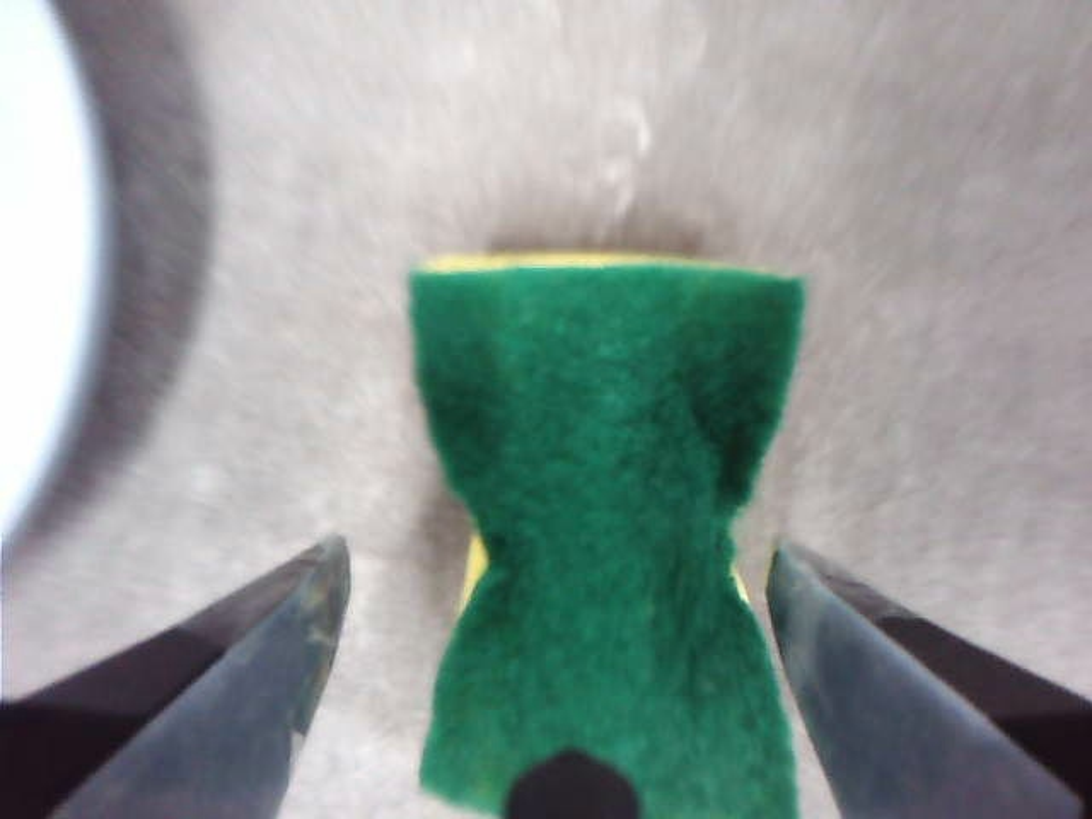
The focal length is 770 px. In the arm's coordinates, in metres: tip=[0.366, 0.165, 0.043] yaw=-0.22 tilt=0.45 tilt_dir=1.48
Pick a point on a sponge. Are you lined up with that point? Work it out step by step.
Sponge: at (604, 391)
Spot straight below the gripper: (559, 553)
Gap right in the picture ≈ 0.007 m
Gap up in the picture ≈ 0.028 m
Picture right, in the arm's axes = (cos(yaw), sin(yaw)) = (cos(-0.22), sin(-0.22)) = (0.976, -0.218)
Picture up, in the arm's axes = (-sin(yaw), cos(yaw)) = (0.218, 0.976)
Move = gap right × picture right + gap up × picture up = 0.007 × (0.976, -0.218) + 0.028 × (0.218, 0.976) = (0.013, 0.026) m
Target = tip + move = (0.366, 0.165) + (0.013, 0.026) = (0.379, 0.191) m
Distance to move = √(0.013² + 0.026²) = 0.029 m
Lined up (within 0.02 m)? 0.029 ≥ 0.02, so no
